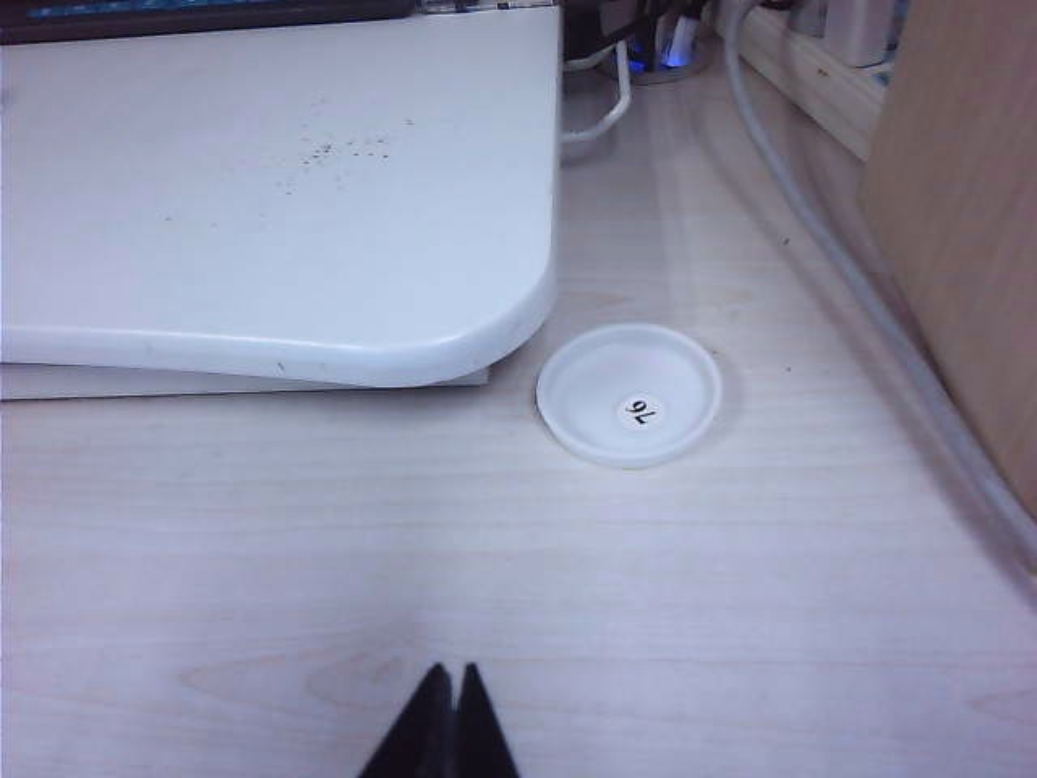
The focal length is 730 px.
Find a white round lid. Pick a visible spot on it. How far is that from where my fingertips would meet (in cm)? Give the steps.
Where the fingertips would meet: at (458, 673), depth: about 9.6 cm
White round lid: at (627, 396), depth: about 28.0 cm
Forward = object depth - fingertip depth = 28.0 - 9.6 = 18.4 cm
Right of the fingertips: about 4.7 cm
Down from the fingertips: about -3.4 cm
Total distance = sqrt(forward^2 + right^2 + down^2) = sqrt(18.4^2 + 4.7^2 + (-3.4)^2) = 19.3 cm
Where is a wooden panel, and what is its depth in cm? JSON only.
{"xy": [964, 211], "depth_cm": 25.1}
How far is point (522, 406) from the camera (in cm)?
28.3
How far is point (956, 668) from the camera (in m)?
0.204
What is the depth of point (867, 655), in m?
0.209
